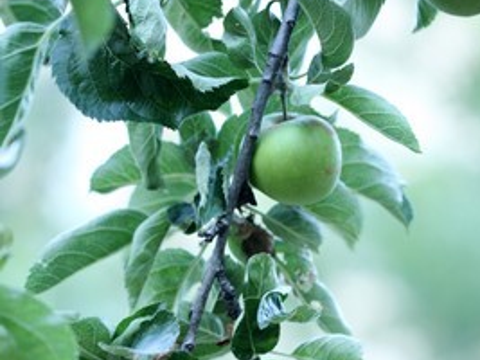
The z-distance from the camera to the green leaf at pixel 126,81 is 95 centimeters.
